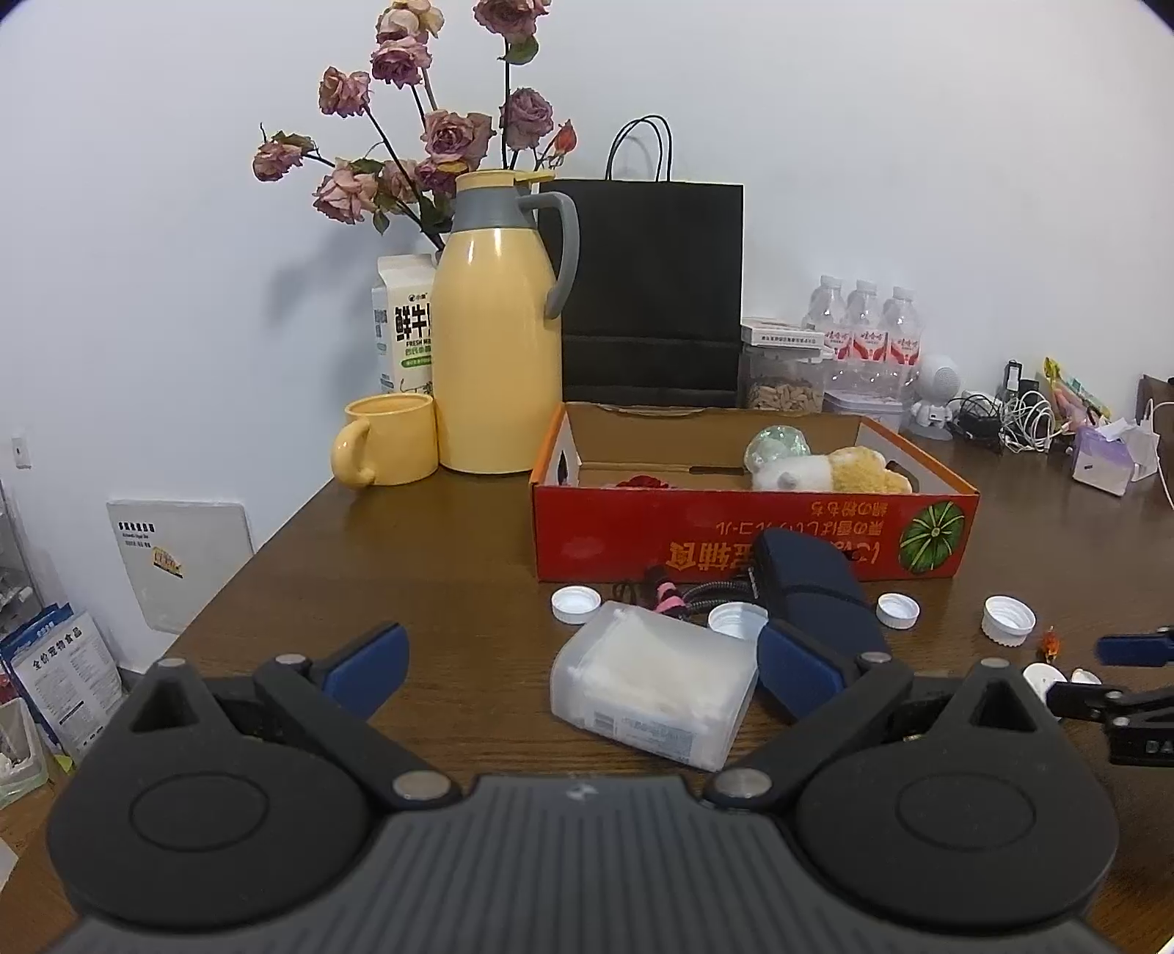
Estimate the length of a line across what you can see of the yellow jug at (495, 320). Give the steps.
Real span ≈ 13.3 cm
Opposite edges: (431, 313), (561, 329)
Apparent span = √((561 − 431)² + (329 − 313)²) = 131 px
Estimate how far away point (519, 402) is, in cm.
53.9
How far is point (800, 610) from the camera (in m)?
0.26
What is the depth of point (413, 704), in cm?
25.6
